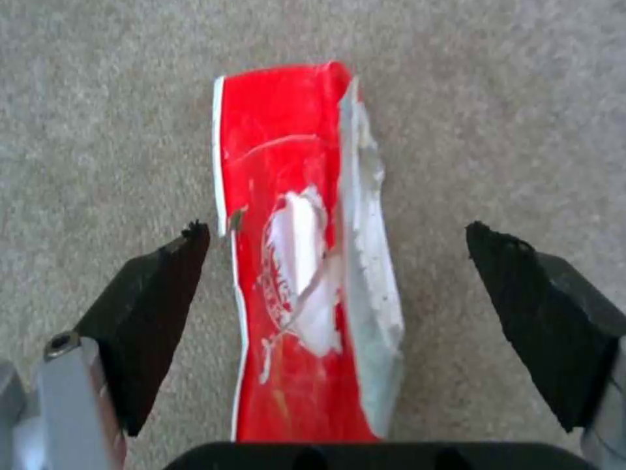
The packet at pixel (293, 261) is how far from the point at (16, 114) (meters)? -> approximately 0.192 meters
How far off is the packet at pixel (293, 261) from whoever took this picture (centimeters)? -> approximately 13.3 centimeters
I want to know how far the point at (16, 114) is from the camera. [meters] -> approximately 0.193 meters
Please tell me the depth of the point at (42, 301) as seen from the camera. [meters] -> approximately 0.176 meters
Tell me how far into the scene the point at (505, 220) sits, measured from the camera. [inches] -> approximately 6.7 inches
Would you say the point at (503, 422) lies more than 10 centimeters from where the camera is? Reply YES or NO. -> YES
